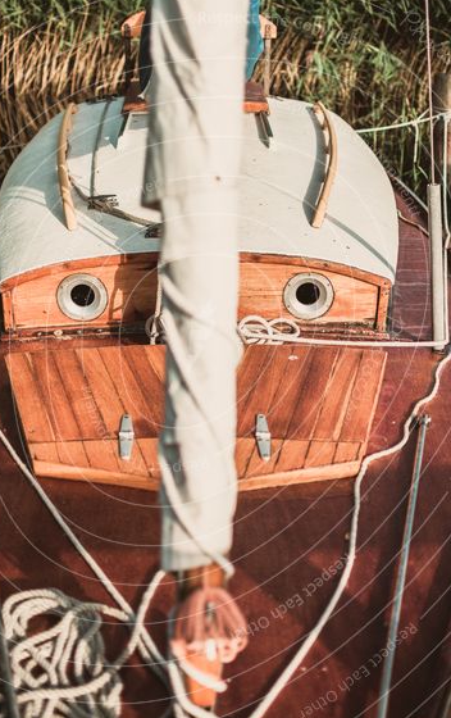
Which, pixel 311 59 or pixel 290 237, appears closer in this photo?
pixel 290 237

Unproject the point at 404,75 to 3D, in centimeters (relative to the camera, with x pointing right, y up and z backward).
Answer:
(116, 184, -698)

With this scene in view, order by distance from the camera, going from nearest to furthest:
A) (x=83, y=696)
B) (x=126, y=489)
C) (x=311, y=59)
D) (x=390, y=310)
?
(x=83, y=696), (x=126, y=489), (x=390, y=310), (x=311, y=59)

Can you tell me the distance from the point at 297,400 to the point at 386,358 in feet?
1.66

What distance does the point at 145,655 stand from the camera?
2.67 m

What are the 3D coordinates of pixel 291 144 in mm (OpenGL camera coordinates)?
(259, 843, -4213)

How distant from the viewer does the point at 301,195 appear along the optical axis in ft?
12.8

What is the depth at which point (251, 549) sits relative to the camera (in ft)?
9.90

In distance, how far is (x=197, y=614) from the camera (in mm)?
1901

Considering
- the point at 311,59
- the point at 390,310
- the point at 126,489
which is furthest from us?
the point at 311,59

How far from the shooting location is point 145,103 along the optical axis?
13.7ft

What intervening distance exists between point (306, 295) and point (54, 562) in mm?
1422

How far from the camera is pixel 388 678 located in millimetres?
2715

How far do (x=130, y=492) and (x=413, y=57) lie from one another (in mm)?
4720

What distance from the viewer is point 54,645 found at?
271cm

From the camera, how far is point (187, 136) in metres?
1.81

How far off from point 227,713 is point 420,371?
1569mm

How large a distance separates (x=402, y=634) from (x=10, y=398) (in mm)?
1518

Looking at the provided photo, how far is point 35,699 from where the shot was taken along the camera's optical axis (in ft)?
8.57

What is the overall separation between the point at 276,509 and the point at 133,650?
2.11ft

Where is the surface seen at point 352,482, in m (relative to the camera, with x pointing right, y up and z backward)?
(0.38, -0.37, -3.21)

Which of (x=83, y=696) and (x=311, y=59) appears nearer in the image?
(x=83, y=696)

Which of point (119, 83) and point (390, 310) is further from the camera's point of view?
point (119, 83)
